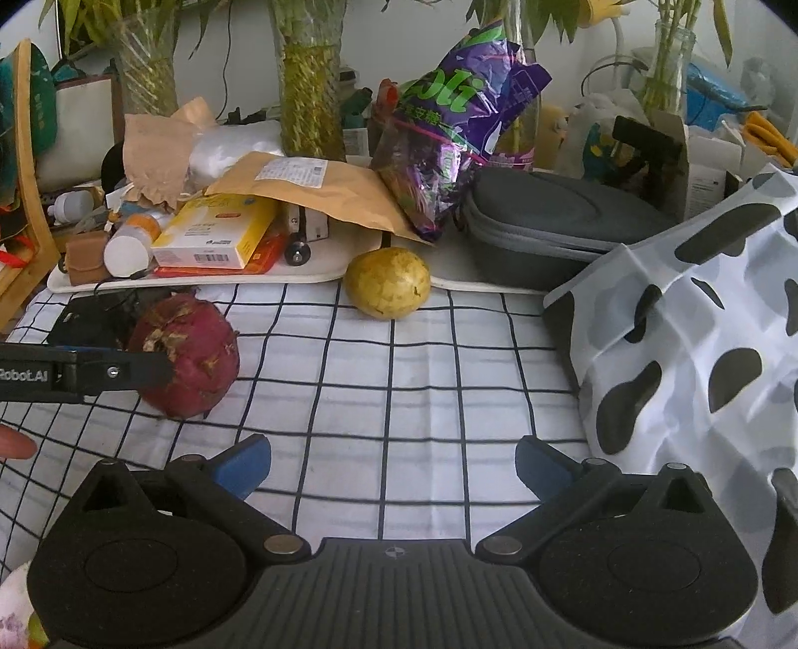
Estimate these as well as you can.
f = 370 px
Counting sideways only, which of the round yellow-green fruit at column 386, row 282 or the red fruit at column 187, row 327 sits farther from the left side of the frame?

the round yellow-green fruit

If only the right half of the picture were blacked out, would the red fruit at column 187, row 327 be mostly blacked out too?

no

